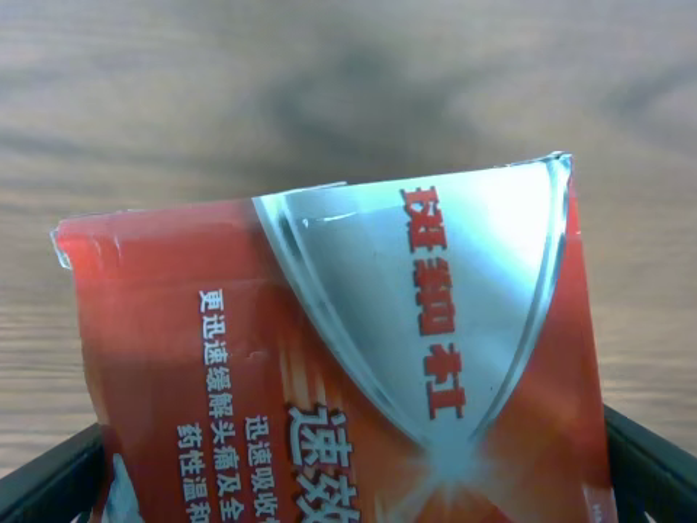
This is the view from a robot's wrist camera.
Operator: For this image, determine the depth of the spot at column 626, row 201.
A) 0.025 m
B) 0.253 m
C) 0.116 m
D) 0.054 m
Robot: B
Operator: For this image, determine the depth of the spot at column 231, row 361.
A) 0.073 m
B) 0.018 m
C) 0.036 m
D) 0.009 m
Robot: A
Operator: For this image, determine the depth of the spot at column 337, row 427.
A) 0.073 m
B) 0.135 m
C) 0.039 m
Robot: A
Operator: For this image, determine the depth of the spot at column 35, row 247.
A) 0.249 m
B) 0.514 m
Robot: A
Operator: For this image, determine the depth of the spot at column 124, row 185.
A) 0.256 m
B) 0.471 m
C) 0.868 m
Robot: A
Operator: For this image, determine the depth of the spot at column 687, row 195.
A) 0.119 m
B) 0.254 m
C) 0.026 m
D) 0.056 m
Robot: B
